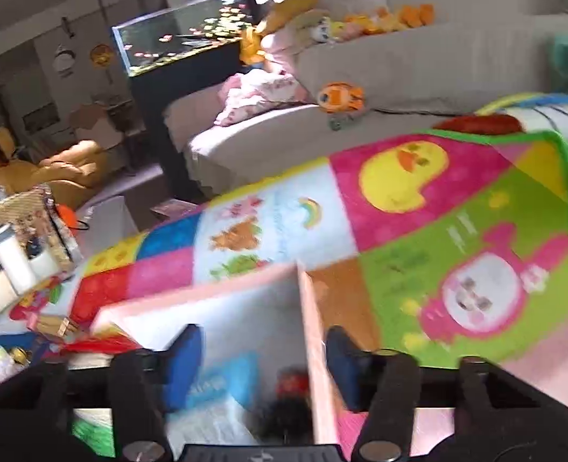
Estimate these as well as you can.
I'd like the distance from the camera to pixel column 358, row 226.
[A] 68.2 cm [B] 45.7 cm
[B]
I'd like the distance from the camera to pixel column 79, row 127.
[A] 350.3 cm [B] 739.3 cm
[A]
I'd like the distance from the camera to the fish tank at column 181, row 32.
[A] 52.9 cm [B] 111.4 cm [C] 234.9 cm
[C]
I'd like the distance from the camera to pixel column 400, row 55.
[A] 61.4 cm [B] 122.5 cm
[B]
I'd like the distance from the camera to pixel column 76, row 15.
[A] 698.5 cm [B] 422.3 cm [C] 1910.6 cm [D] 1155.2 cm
[B]
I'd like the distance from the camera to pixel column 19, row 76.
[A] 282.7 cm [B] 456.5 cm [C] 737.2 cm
[B]
